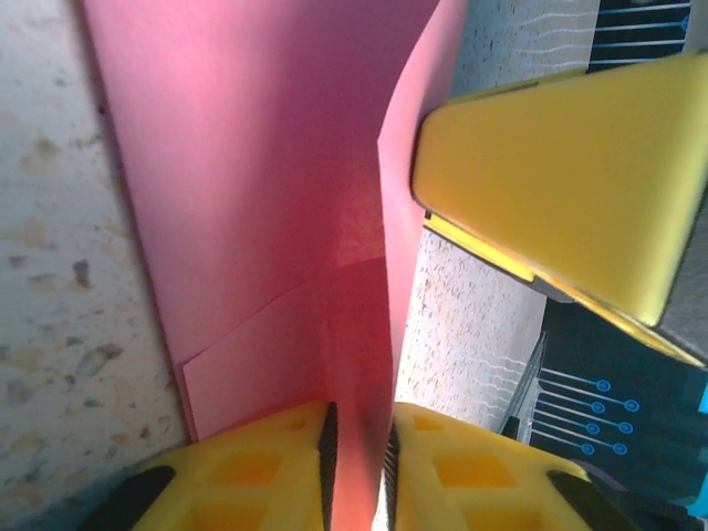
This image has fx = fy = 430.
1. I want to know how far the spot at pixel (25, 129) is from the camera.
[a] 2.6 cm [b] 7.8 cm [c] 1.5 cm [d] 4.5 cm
d
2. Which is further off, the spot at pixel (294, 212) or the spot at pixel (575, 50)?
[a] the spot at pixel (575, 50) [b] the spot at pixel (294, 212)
a
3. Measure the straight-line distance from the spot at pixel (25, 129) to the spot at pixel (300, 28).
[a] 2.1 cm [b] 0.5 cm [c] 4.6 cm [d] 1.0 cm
c
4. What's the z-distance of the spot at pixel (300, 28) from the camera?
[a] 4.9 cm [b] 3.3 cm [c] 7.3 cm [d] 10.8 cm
c
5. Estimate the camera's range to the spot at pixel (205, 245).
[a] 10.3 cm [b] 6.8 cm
b
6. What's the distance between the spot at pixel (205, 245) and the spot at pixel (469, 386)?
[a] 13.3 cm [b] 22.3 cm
b
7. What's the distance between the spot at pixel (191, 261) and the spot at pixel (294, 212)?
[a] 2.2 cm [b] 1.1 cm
a
